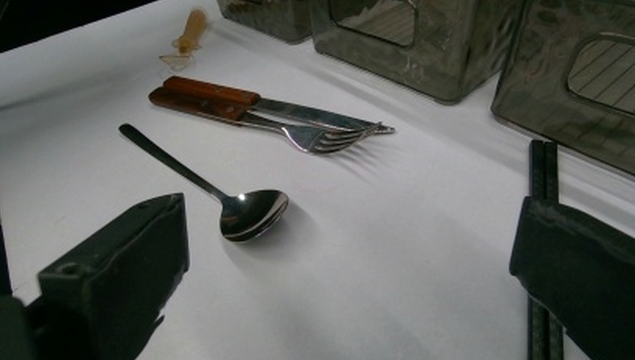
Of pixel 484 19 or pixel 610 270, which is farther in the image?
pixel 484 19

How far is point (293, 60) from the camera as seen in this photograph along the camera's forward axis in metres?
0.306

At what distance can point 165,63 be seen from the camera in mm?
342

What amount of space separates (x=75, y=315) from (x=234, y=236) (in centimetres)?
11.5

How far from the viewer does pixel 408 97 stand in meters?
0.242

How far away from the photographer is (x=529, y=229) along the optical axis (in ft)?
0.260

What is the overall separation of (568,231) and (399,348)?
8.5 centimetres

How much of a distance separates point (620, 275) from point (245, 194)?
0.536 feet

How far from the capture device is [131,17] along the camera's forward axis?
1.507 ft

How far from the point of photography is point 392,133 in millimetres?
218

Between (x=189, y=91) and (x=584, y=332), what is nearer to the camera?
(x=584, y=332)

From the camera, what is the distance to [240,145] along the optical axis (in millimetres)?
232

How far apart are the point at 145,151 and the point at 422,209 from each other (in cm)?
19.5

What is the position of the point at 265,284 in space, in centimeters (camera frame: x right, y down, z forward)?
(-2.5, 4.9, 15.8)

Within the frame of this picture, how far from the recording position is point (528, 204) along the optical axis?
0.265ft

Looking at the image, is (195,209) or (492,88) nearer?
(195,209)

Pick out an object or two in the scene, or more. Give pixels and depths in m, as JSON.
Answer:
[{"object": "white table", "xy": [389, 256], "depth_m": 0.159}, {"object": "spoon", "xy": [245, 209], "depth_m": 0.180}]

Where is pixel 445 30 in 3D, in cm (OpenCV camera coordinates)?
(7.6, -8.9, 20.1)
